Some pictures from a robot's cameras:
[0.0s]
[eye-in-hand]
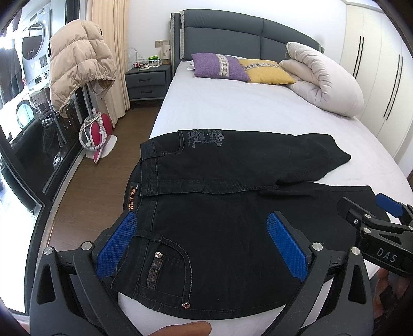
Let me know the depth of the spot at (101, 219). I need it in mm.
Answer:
867mm
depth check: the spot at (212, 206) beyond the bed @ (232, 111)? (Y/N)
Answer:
N
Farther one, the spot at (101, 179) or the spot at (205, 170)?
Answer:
The spot at (101, 179)
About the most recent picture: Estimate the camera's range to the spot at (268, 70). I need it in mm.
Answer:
1158mm
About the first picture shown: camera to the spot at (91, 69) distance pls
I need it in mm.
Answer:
743mm
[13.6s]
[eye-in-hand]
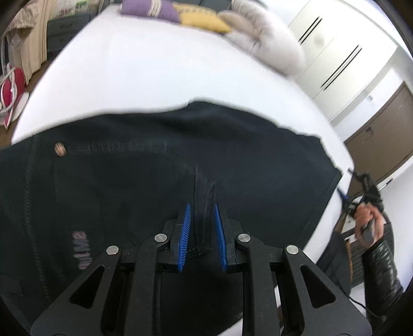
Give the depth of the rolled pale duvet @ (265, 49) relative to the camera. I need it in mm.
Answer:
909mm
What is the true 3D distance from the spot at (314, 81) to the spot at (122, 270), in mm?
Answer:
3025mm
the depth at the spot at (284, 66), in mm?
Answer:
1003mm
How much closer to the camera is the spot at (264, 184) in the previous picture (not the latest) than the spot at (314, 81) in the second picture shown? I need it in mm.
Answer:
1588mm
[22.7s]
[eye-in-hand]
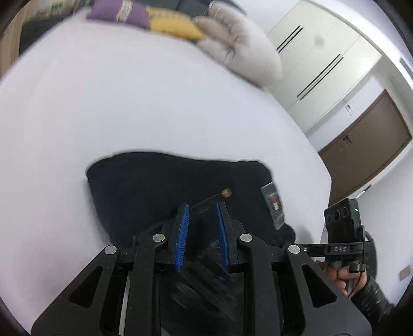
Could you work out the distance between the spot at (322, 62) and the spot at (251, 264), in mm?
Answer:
3058mm
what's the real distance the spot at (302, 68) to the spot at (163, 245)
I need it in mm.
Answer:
3028mm
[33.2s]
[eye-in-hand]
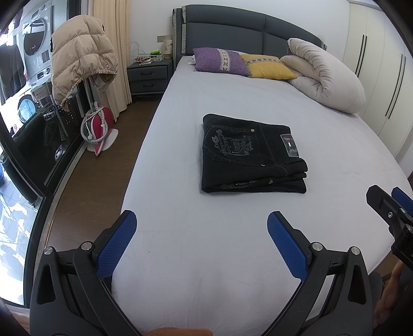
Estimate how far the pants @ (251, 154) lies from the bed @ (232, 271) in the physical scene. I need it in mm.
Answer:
304mm
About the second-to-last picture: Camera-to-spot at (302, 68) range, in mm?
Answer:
1923mm
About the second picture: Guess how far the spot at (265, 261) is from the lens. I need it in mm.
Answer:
62mm
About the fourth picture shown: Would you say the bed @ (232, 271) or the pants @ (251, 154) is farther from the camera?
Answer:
The pants
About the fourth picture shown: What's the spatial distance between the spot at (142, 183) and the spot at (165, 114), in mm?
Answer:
333mm
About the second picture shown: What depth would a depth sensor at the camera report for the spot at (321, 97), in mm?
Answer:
1890mm
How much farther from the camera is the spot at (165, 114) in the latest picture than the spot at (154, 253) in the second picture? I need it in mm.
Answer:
523mm
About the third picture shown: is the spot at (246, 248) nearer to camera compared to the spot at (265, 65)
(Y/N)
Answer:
Y
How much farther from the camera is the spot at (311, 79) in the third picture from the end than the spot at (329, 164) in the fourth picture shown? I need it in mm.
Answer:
1437mm
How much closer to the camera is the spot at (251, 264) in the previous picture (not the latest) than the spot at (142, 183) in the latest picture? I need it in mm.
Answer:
309mm
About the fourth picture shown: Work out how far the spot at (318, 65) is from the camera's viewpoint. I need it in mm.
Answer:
887mm
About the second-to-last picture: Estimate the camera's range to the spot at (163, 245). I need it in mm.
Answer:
74mm
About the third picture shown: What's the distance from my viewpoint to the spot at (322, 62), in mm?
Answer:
1633mm
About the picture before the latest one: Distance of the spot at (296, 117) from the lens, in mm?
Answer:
2191mm
